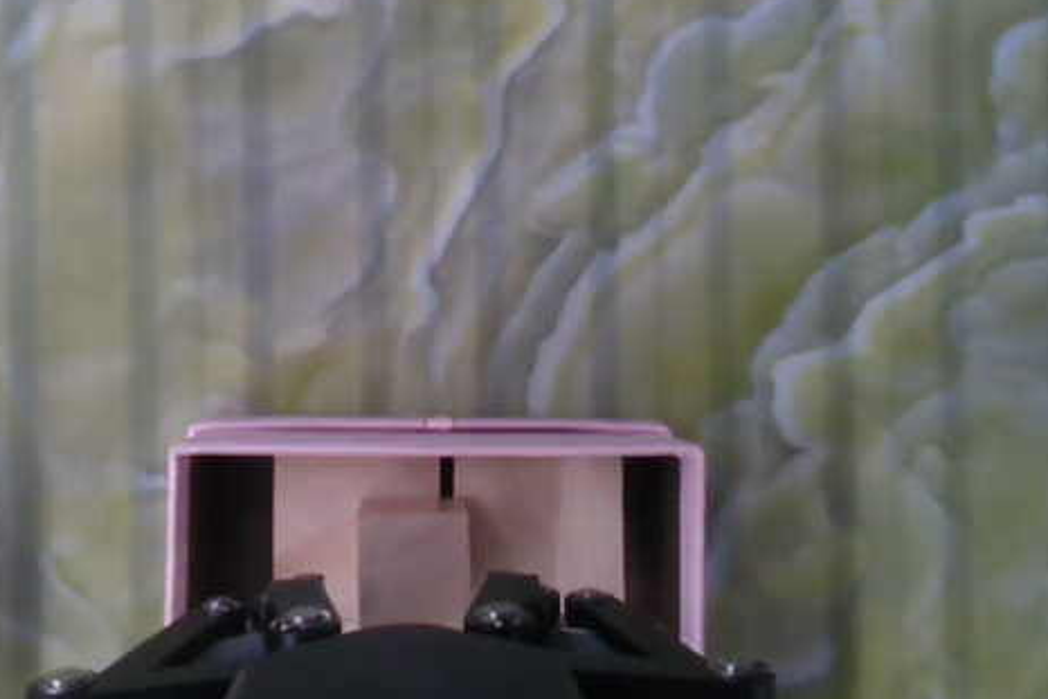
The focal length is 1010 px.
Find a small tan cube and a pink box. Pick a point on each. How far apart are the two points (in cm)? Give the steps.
Small tan cube: pixel (417, 558), depth ≈ 26.6 cm
Pink box: pixel (428, 448), depth ≈ 27.8 cm
Gap across the image ≈ 2.7 cm
Depth gap = 27.8 - 26.6 = 1.2 cm
Total distance = √(gap across the image² + depth gap²) = √(2.7² + 1.2²) = 3.0 cm
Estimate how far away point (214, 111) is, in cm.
34.9
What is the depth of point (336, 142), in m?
0.35
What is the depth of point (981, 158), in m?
0.35
